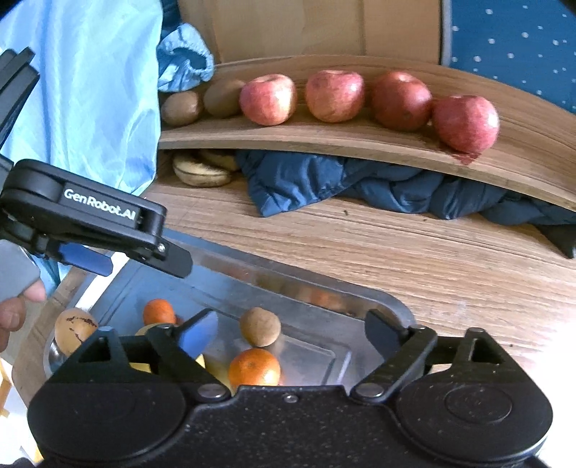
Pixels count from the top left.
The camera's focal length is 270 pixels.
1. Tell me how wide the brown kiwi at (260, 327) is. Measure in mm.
27 mm
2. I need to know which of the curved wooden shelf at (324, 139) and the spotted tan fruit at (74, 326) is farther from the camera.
the curved wooden shelf
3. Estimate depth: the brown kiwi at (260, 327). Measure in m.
0.174 m
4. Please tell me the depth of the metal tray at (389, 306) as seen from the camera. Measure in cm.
18.0 cm
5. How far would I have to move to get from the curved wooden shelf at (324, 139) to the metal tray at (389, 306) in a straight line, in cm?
16.7 cm
